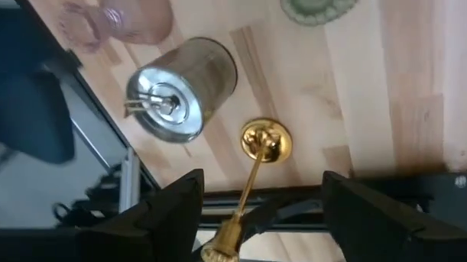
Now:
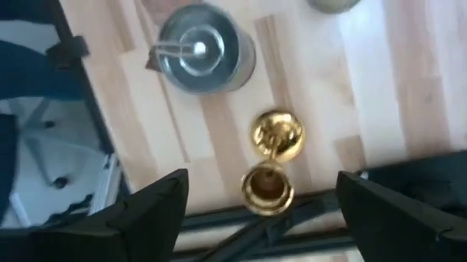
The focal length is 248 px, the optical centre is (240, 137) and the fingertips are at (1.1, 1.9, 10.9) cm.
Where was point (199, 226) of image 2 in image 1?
[213, 205]
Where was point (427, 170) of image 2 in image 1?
[413, 186]
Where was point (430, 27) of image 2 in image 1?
[438, 38]
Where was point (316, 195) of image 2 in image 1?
[303, 191]
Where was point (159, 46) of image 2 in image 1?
[129, 103]
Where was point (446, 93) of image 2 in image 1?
[447, 109]
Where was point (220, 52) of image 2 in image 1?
[187, 104]
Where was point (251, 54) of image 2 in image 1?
[232, 70]
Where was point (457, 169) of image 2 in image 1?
[442, 189]
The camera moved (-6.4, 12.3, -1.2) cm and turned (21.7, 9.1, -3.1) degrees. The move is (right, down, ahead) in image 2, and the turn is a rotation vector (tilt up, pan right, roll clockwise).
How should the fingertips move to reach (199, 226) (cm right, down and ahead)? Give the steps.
Match in image 1: (213, 205)
Lens distortion: small
Corrected for the turn = (213, 205) rotated by (-21.7, -9.1, 3.1) degrees = (154, 326)
Parallax in y = 326 − 226 = 100 px
Pixels from centre = 326 − 137 = 189 px
Depth = (focal length × move down − pixels from centre × move ahead) / parallax = (248 × 12.3 − 189 × (-1.2)) / 100 = (3050.4 − (-226.8)) / 100 = 3277.2 / 100 = 32.8 cm
Right of the camera ≈ -5.5 cm
Down from the camera ≈ 11.9 cm
Offset = (right, down, depth) − fingertips = (-5.5, 11.9, 32.8) − (1.1, 1.9, 10.9) = (-6.6, 10.0, 21.9) cm
Would the fingertips close on that exact spot? no
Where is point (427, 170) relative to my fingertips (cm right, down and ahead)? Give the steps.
Match in image 1: (413, 186)
Lens distortion: small
Corrected for the turn = (413, 186) rotated by (-21.7, -9.1, 3.1) degrees = (376, 296)
Parallax in y = 296 − 170 = 126 px
Pixels from centre = 296 − 137 = 159 px
Depth = (focal length × move down − pixels from centre × move ahead) / parallax = (248 × 12.3 − 159 × (-1.2)) / 126 = (3050.4 − (-190.8)) / 126 = 3241.2 / 126 = 25.7 cm
Right of the camera ≈ 19.6 cm
Down from the camera ≈ 3.5 cm
Offset = (right, down, depth) − fingertips = (19.6, 3.5, 25.7) − (1.1, 1.9, 10.9) = (18.5, 1.6, 14.8) cm
Would the fingertips close on that exact spot? no
